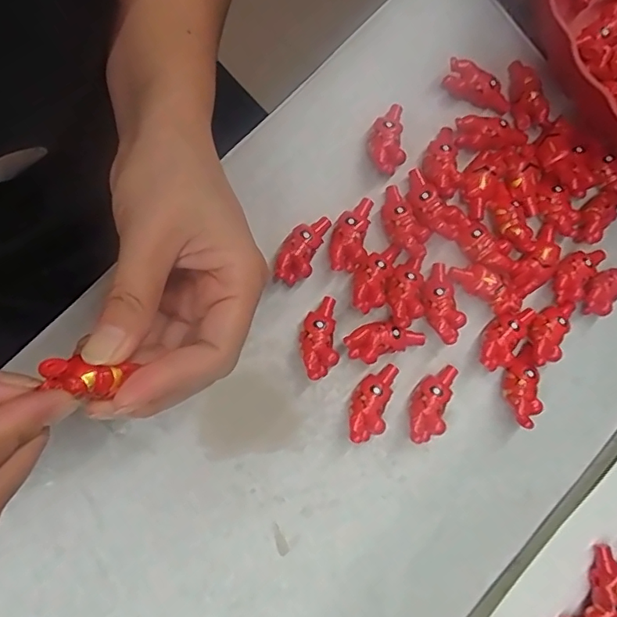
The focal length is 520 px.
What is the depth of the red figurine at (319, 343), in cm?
26.0
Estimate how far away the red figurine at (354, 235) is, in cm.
26.9
